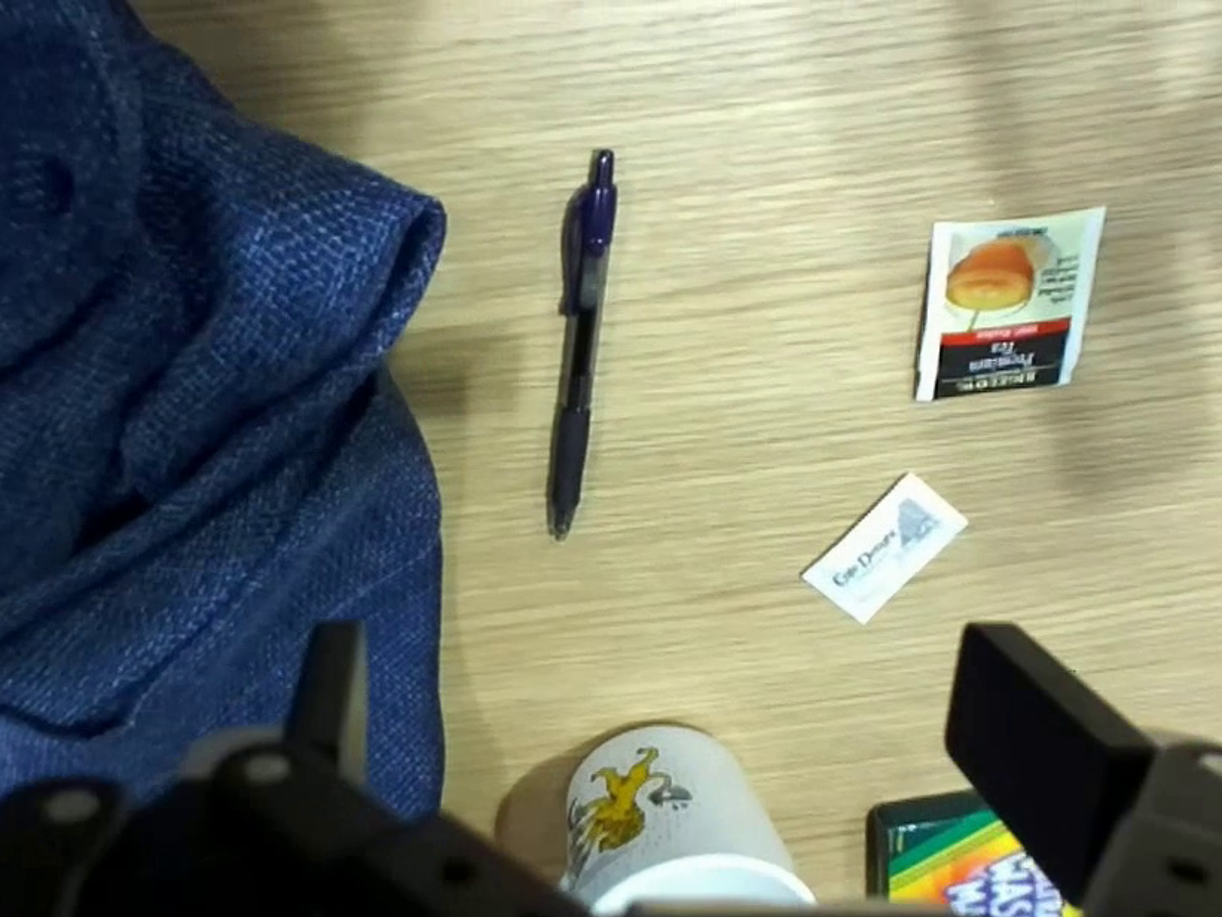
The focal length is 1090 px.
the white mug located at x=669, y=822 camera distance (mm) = 420
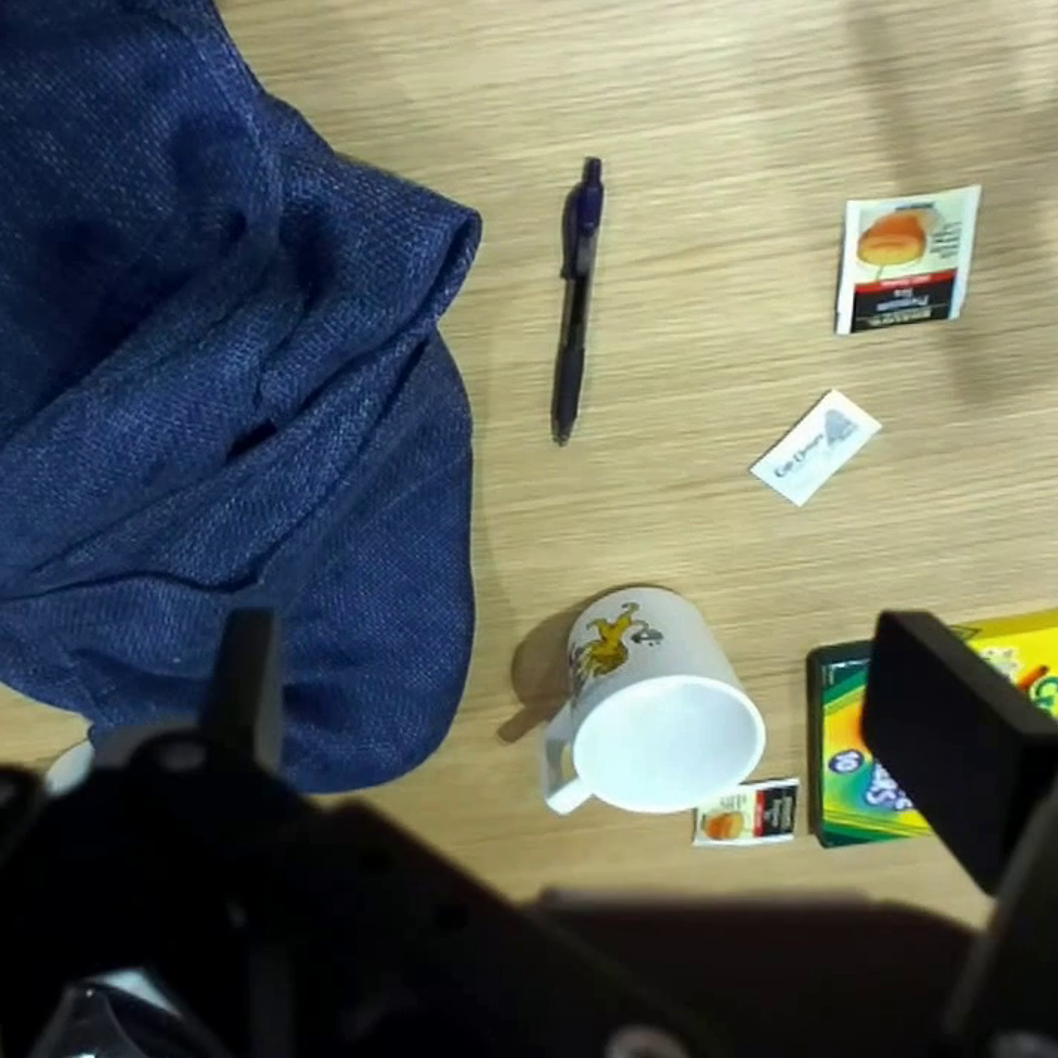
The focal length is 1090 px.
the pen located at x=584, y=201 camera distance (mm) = 480
